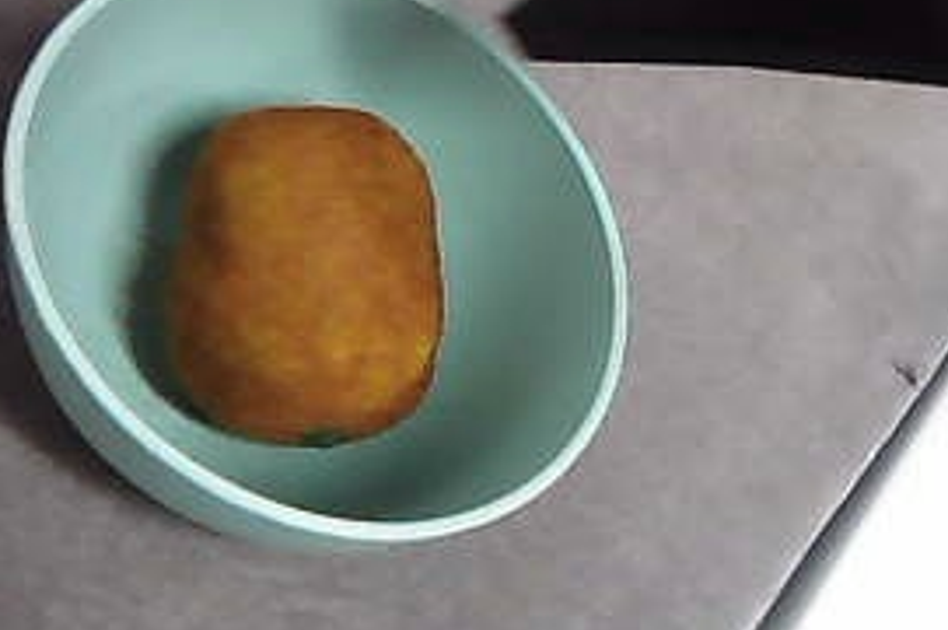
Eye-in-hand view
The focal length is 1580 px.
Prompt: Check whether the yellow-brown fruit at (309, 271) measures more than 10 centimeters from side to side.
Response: No

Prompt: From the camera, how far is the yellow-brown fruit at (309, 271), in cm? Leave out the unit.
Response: 30.3

